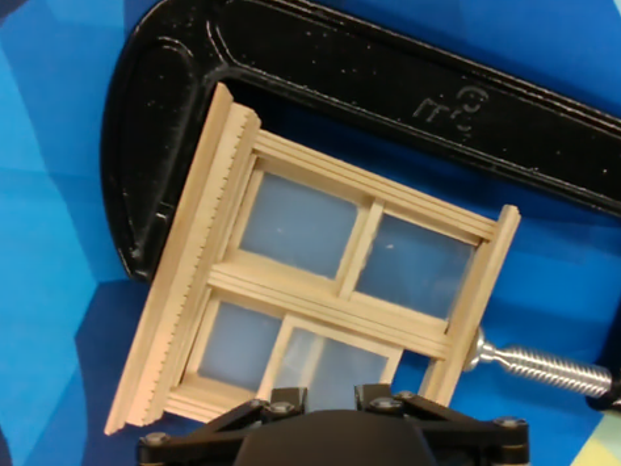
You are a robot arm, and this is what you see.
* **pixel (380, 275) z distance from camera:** 28.7cm.
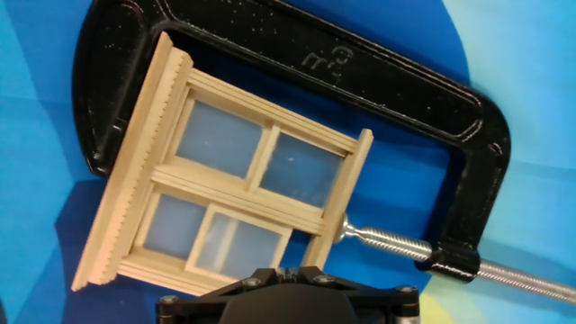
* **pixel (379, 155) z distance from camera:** 29.6cm.
